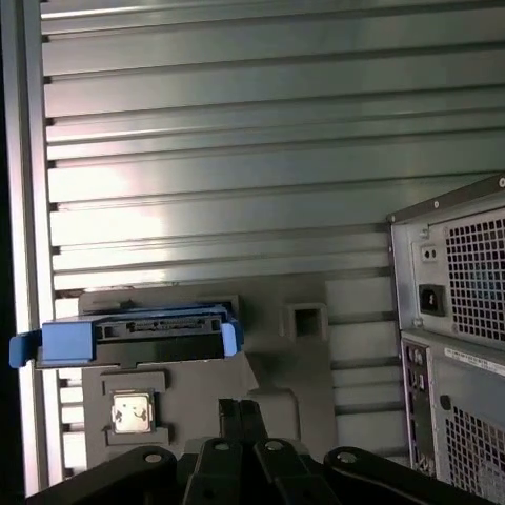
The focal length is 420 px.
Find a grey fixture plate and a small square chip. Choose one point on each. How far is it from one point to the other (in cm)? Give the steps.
Grey fixture plate: at (295, 368), depth ≈ 36.1 cm
Small square chip: at (132, 413), depth ≈ 34.7 cm
Difference in the image plane ≈ 14.3 cm
Depth difference = 36.1 − 34.7 = 1.4 cm
Straight-line distance = √(difference in the image plane² + depth difference²) = √(14.3² + 1.4²) = 14.4 cm
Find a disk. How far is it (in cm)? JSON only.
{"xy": [138, 339], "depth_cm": 21.8}
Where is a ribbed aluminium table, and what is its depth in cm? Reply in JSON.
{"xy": [210, 158], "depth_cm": 37.6}
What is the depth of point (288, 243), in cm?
37.1
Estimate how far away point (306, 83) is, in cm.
37.7
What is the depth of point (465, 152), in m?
0.37
